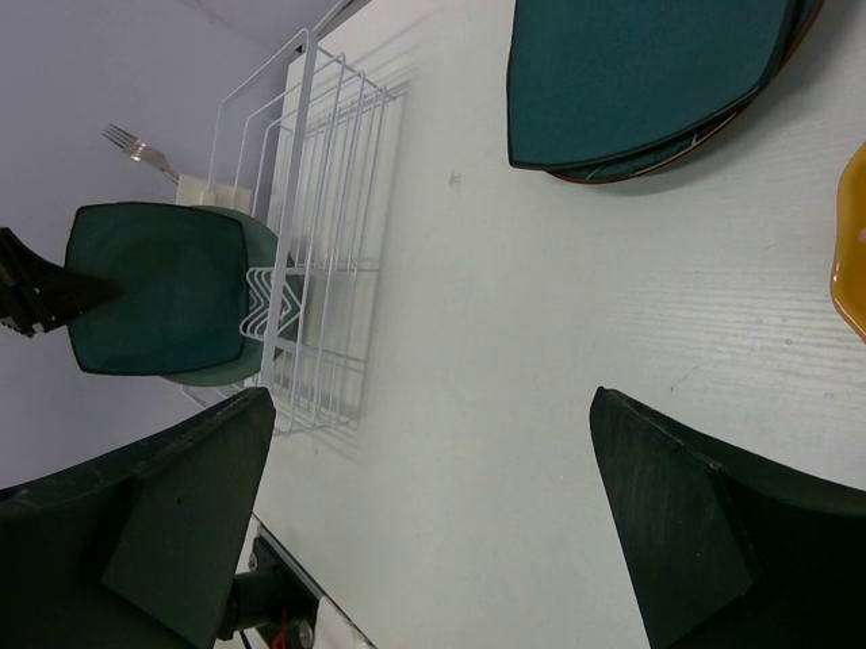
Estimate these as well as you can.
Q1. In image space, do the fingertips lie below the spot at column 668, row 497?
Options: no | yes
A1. no

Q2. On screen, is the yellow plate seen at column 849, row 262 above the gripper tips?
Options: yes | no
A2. yes

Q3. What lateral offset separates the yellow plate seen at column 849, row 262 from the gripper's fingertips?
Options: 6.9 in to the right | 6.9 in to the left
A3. 6.9 in to the right

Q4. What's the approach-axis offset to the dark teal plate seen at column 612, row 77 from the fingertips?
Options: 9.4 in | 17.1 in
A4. 9.4 in

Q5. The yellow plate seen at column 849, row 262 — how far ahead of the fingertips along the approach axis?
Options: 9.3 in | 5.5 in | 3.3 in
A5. 3.3 in

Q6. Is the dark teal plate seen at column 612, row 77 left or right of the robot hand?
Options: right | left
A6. right

